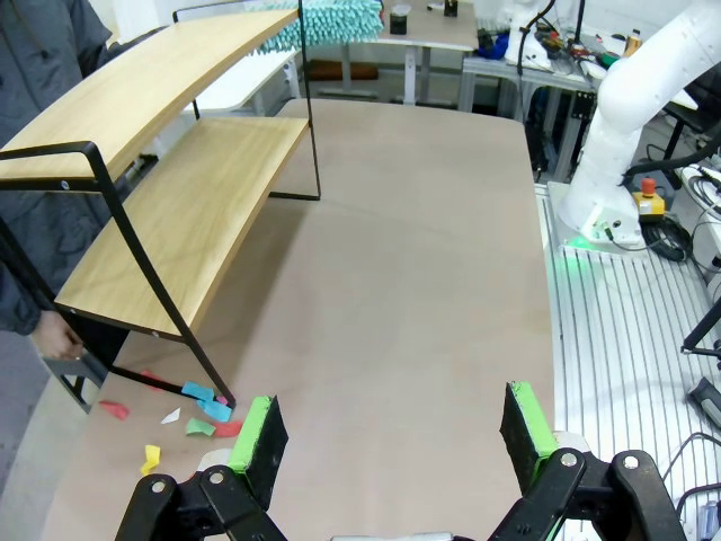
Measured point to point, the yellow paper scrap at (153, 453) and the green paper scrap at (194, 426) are 6 cm apart.
